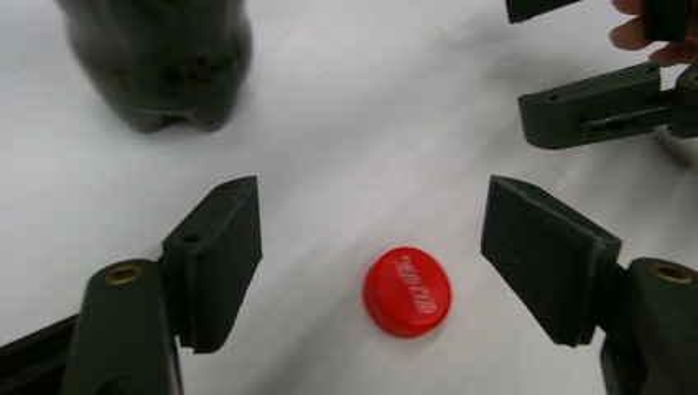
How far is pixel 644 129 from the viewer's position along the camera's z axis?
4.72 inches

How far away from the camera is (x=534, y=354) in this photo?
13.0 centimetres

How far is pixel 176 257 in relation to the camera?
66 mm

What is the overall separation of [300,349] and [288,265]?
0.093ft

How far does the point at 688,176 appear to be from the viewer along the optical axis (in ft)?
0.656

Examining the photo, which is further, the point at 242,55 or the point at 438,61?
the point at 438,61

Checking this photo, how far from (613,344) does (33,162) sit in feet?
0.571

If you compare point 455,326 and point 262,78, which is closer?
point 455,326

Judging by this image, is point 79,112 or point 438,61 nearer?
point 79,112

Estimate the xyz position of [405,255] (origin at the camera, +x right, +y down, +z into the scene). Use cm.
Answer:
(2.0, 2.1, 12.8)

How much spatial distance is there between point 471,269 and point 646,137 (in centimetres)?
15.7

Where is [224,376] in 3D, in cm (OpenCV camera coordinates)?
(-3.8, 5.4, 10.7)

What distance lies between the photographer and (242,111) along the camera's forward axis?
0.154 m

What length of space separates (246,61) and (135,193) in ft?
0.211

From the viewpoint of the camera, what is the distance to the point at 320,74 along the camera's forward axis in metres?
0.174

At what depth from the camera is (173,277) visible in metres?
0.066

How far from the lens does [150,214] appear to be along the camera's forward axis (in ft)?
0.410

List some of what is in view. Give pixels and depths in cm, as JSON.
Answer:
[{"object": "cap", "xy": [407, 290], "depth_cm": 12.3}]
